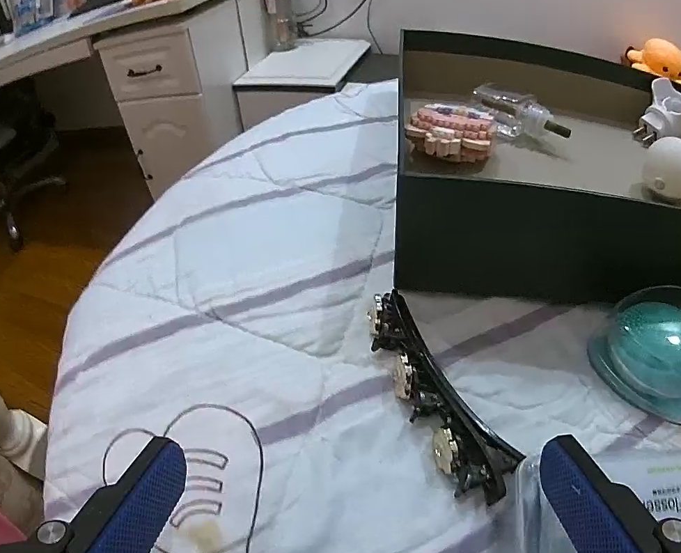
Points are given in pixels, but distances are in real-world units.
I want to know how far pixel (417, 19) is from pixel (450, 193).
Around 51.0 inches
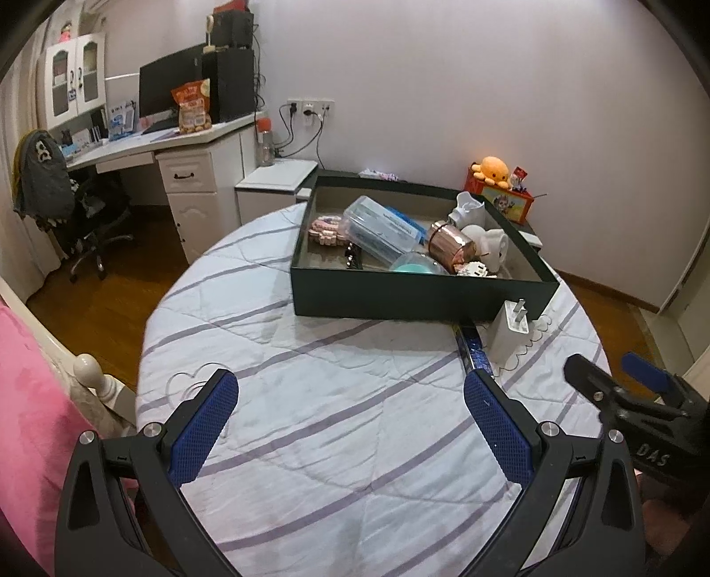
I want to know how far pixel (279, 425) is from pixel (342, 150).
Around 55.2 inches
